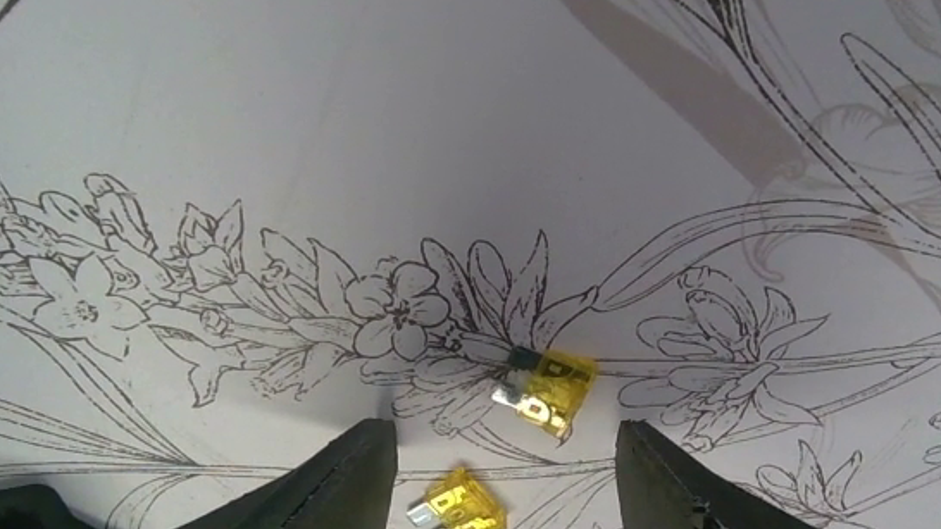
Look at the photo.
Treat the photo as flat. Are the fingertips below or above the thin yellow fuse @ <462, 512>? above
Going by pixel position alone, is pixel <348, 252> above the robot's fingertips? yes
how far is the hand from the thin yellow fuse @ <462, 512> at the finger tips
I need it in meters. 0.024 meters
